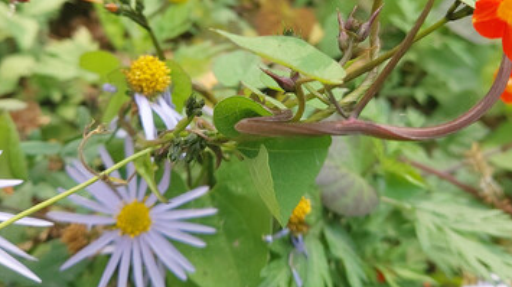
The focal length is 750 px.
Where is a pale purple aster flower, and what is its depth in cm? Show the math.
Location: (136, 230)
Edge pixels: (72, 163), (183, 280)
Size in the image = √((183 - 72)² + (280 - 163)²) = 161 px
True size ≈ 3.6 cm
Distance = focal length × true size / size in the image = 750 × 3.6 / 161 = 16.8 cm
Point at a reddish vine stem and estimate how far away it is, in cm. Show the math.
Location: (374, 127)
Edge pixels: (238, 130), (498, 98)
Size in the image = √((498 - 238)² + (130 - 98)²) = 262 px
True size ≈ 4.6 cm
Distance = focal length × true size / size in the image = 750 × 4.6 / 262 = 13.2 cm
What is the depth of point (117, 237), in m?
0.165
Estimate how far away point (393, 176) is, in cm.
18.7
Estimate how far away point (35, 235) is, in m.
0.191
